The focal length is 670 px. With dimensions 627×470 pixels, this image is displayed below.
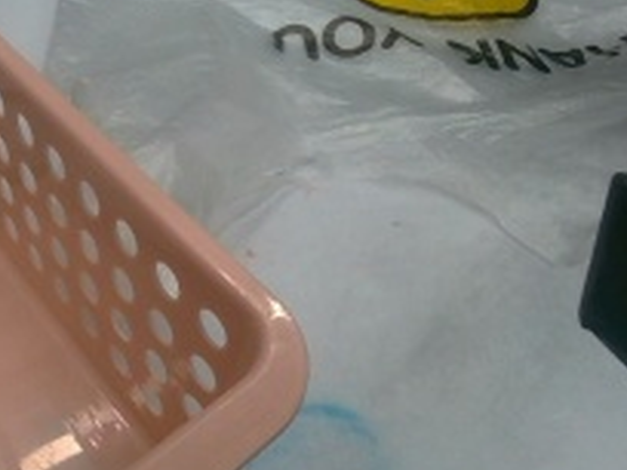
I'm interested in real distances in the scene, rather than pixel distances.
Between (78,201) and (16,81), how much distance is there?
33 millimetres

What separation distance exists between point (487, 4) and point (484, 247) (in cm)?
20.3

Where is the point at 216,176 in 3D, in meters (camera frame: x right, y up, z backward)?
(-0.040, 0.023, -0.266)

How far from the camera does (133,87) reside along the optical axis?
29.5 centimetres

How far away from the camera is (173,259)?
133mm

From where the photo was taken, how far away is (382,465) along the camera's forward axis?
197 millimetres

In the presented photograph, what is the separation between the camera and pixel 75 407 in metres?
0.184

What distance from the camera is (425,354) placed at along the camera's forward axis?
0.750 ft

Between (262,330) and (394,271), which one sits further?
(394,271)

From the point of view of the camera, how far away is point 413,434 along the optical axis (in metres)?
0.206

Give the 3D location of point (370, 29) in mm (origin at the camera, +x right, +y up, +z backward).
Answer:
(29, 110, -365)

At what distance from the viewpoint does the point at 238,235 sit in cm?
24.7

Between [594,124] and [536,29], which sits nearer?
[594,124]

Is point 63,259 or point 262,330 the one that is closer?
point 262,330

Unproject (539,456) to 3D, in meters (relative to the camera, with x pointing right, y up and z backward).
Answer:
(0.067, -0.067, -0.212)

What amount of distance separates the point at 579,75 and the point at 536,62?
0.075ft

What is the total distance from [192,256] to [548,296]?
0.558 ft

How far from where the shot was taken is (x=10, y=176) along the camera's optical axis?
0.589ft

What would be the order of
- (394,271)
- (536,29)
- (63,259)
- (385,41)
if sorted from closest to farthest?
(63,259), (394,271), (385,41), (536,29)

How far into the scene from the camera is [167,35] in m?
0.326

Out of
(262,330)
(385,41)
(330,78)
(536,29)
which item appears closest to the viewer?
(262,330)

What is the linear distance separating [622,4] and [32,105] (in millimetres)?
400

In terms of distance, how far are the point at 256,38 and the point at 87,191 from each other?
0.691 feet
